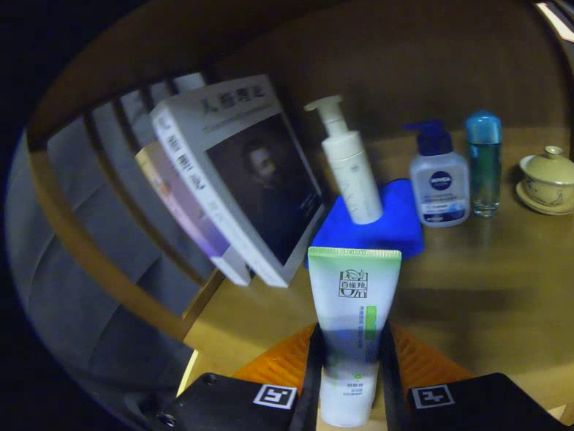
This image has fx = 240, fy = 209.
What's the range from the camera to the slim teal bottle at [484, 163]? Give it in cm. 17.0 cm
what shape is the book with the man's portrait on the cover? it's a thick rectangular block.
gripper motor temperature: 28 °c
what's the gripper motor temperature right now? 28 °c
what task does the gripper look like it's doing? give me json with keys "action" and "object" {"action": "grasping or placing", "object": "white and green tube"}
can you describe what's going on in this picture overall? a gripper with orange fingers is at a wooden surface, with a white and green tube between its jaws. behind it are some books leaning to the left, a few bottles, a blue cloth and a small lidded cup. there's a wooden panel at the back and some grey fabric off to the left.
